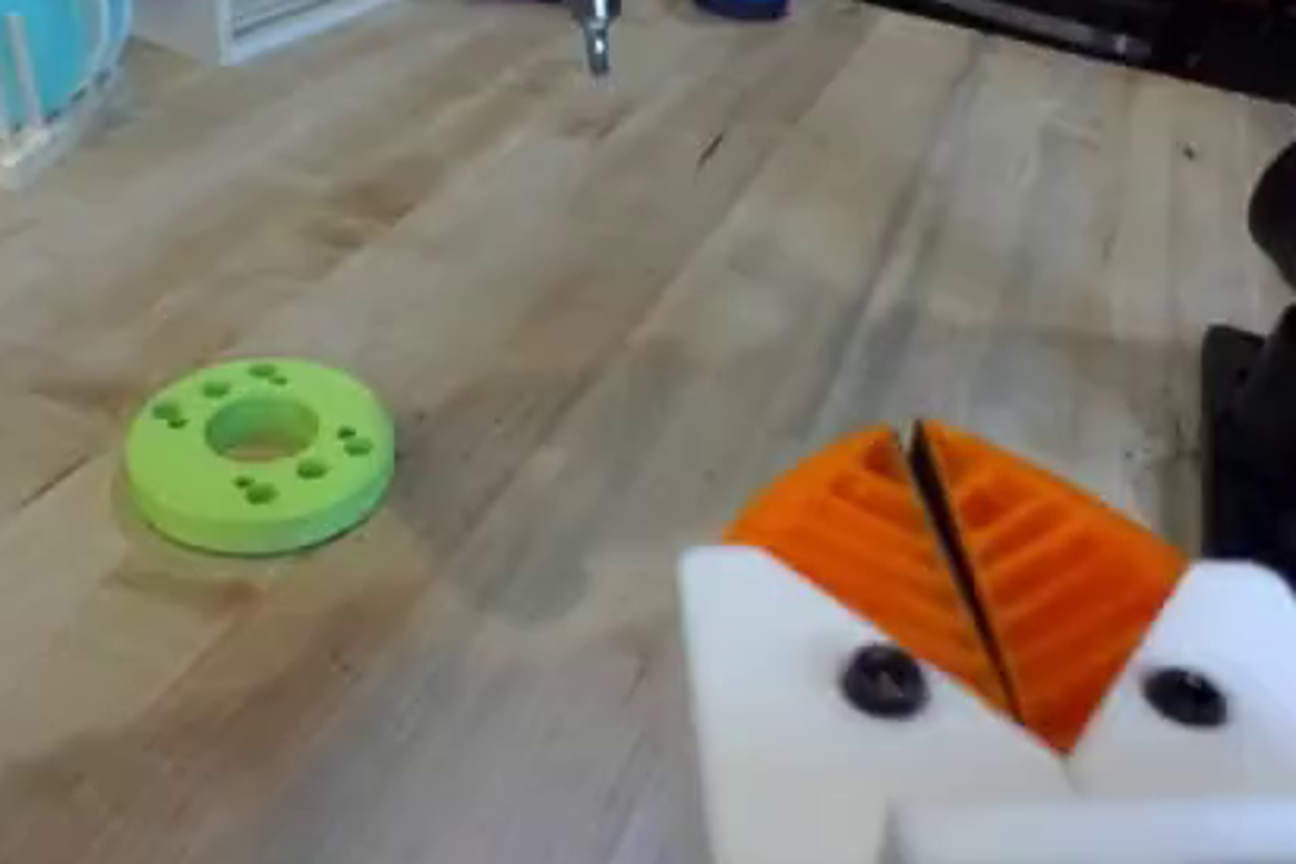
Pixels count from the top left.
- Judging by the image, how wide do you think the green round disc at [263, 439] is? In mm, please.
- 86 millimetres
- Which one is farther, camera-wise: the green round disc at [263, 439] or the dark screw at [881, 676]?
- The green round disc is more distant.
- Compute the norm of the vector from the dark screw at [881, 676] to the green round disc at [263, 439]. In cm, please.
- Approximately 33 centimetres.
